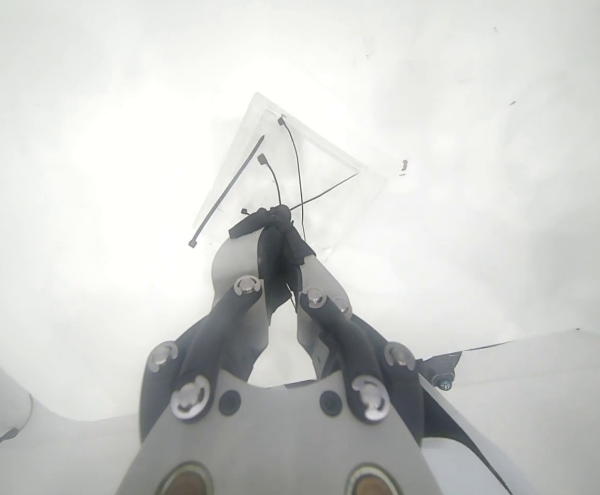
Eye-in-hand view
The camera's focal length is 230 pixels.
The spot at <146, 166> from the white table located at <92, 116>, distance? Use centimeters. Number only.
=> 5
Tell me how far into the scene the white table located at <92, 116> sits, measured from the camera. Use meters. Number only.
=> 0.16
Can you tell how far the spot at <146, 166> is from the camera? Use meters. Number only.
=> 0.17
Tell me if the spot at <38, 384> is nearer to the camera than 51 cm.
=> Yep.
